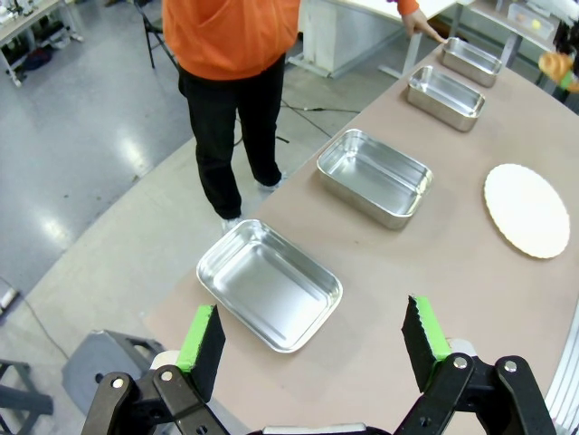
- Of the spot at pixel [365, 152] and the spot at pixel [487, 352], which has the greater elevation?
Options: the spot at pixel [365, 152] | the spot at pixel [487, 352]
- the spot at pixel [365, 152]
